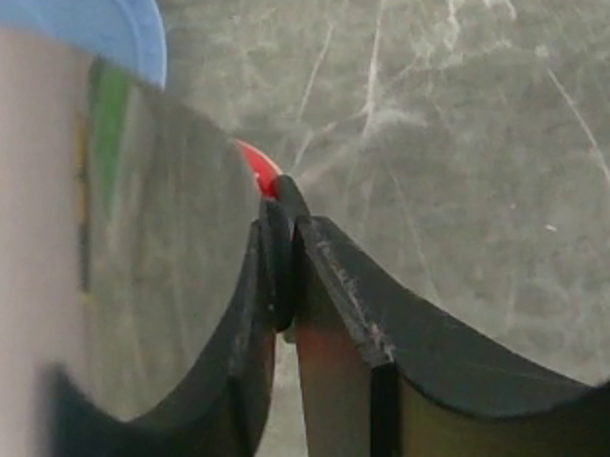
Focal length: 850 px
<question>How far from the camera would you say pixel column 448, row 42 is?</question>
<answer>332 mm</answer>
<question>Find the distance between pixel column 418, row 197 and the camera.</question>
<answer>312 mm</answer>
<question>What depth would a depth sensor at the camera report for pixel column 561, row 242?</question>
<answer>309 mm</answer>
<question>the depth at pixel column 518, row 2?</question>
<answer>339 mm</answer>
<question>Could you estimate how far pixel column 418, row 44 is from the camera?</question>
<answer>331 mm</answer>
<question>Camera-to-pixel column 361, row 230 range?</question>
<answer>307 mm</answer>
